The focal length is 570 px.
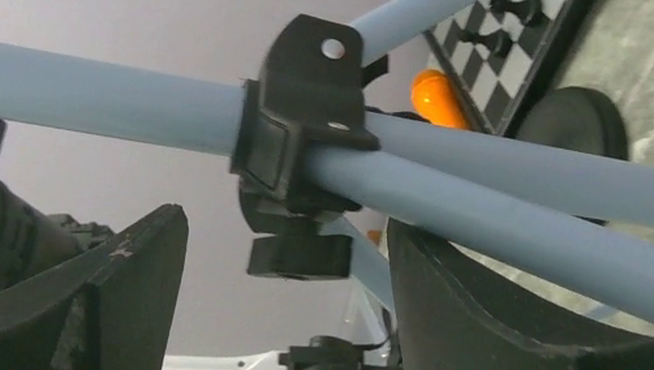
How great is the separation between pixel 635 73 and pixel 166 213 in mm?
346

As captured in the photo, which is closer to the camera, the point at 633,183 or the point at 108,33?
the point at 633,183

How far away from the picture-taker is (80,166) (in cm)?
72.3

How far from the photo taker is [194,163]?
2.452 ft

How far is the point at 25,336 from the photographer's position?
65mm

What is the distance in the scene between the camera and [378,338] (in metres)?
0.737

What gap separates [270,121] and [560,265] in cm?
6.7

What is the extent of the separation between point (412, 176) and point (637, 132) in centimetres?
30.1

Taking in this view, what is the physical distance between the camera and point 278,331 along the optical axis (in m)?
0.859

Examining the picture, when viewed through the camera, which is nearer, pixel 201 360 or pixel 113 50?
pixel 201 360

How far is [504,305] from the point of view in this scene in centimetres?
8.2

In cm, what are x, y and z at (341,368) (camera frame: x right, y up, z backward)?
(1.3, -16.4, -52.4)

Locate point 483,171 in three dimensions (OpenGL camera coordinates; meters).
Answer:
(0.039, 0.004, -0.142)

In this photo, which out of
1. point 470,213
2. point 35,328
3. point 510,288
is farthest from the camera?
point 470,213

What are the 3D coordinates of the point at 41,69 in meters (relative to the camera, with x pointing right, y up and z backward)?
(-0.068, 0.027, -0.129)

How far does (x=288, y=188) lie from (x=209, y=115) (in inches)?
1.22

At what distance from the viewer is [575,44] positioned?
433 millimetres

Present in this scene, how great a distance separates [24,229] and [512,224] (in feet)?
0.683

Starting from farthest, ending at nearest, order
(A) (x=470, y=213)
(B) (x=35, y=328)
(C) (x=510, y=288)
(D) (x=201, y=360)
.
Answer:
(D) (x=201, y=360) > (A) (x=470, y=213) > (C) (x=510, y=288) > (B) (x=35, y=328)

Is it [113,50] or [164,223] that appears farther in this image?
[113,50]

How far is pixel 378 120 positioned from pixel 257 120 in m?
0.031

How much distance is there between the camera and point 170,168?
74.4 cm

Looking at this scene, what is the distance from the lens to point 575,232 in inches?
4.17
